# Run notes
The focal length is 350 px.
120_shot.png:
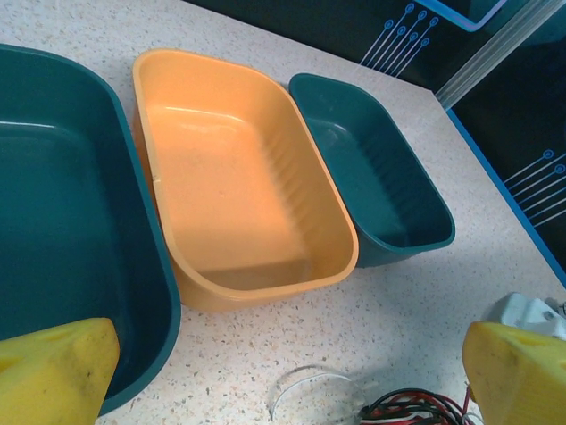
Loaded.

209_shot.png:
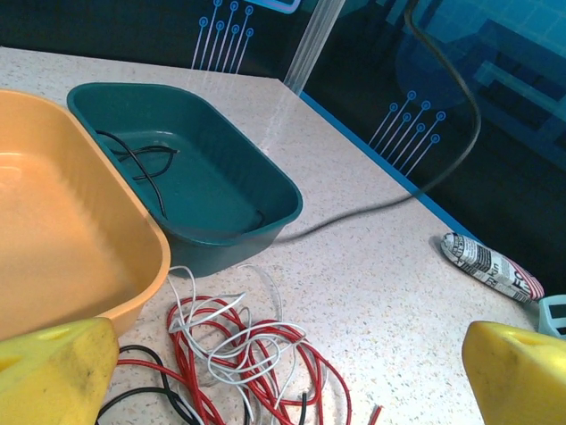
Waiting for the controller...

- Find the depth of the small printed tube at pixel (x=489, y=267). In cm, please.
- The picture puts the small printed tube at pixel (x=489, y=267) at a depth of 49.8 centimetres.
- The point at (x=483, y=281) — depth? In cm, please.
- The point at (x=483, y=281) is at a depth of 51.2 centimetres.
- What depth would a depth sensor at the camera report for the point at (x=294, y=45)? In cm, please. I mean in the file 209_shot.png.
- The camera is separated from the point at (x=294, y=45) by 80.2 centimetres.
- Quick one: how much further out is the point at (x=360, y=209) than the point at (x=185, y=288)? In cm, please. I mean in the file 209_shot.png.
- The depth of the point at (x=360, y=209) exceeds that of the point at (x=185, y=288) by 22.8 centimetres.
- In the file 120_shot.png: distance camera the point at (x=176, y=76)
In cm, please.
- Looking through the camera, the point at (x=176, y=76) is about 33.4 centimetres away.
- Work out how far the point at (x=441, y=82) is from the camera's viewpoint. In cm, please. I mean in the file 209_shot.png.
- Measured from the camera, the point at (x=441, y=82) is 64.4 centimetres away.
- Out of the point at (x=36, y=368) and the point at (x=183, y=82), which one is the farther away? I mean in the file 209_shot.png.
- Looking at the point at (x=36, y=368) and the point at (x=183, y=82), the one further back is the point at (x=183, y=82).
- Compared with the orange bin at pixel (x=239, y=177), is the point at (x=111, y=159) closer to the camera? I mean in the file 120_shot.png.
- yes
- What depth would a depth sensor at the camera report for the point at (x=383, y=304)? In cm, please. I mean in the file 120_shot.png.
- The point at (x=383, y=304) is at a depth of 36.2 centimetres.
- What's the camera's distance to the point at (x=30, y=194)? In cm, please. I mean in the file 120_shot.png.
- The distance between the lens and the point at (x=30, y=194) is 24.8 centimetres.
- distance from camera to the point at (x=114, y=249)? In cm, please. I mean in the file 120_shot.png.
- Relative to the camera, the point at (x=114, y=249) sits at a depth of 25.3 centimetres.
